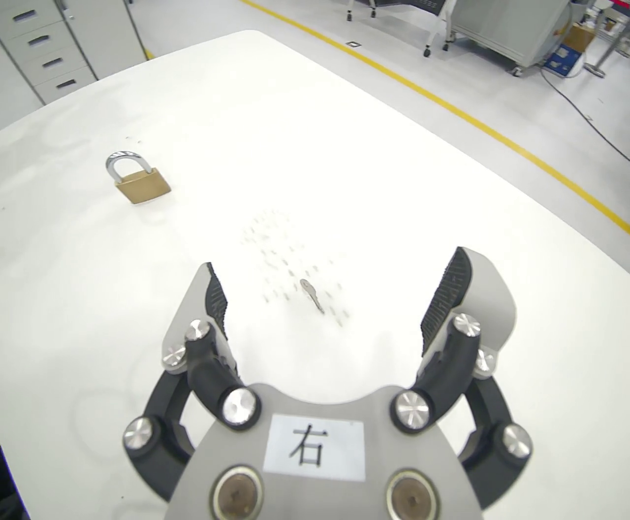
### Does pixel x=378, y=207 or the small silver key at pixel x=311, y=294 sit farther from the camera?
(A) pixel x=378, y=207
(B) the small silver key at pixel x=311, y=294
(A)

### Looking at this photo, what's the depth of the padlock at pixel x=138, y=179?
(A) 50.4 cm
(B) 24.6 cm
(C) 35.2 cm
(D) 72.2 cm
(B)

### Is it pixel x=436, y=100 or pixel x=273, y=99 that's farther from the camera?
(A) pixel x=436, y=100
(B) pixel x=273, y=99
(A)

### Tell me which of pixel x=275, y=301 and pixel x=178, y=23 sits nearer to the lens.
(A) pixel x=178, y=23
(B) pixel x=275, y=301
(B)

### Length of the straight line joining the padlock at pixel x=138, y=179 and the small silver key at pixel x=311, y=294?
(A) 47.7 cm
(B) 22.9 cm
(B)

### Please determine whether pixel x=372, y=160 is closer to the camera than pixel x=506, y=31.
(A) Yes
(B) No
(A)

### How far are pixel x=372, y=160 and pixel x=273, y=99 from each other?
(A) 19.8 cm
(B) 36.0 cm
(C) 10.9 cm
(A)

